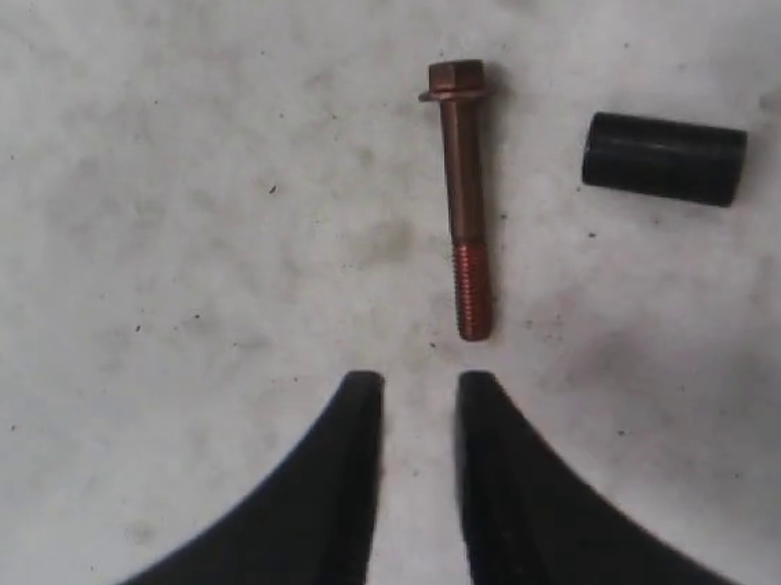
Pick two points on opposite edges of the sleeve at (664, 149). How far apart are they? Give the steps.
True size: about 1.7 cm
Opposite edges: (658, 196), (669, 121)
Size in pixels = sqrt((669 - 658)^2 + (196 - 121)^2) = 76 px
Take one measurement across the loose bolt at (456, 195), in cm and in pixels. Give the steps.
True size: about 7.2 cm
Opposite edges: (452, 61), (461, 337)
Size in pixels = sqrt((461 - 452)^2 + (337 - 61)^2) = 276 px
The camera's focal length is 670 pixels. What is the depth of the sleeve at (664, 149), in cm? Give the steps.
Depth = focal length * true size / size in pixels = 670 * 1.7 / 76 = 15.0 cm
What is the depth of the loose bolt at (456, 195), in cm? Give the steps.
Depth = focal length * true size / size in pixels = 670 * 7.2 / 276 = 17.5 cm
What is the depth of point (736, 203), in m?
0.162
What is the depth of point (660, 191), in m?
0.156
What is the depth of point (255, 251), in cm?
21.0
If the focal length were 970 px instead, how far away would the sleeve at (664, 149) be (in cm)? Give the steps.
Depth = focal length * true size / size in pixels = 970 * 1.7 / 76 = 21.7 cm
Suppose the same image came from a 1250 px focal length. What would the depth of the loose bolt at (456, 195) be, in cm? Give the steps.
Depth = focal length * true size / size in pixels = 1250 * 7.2 / 276 = 32.6 cm
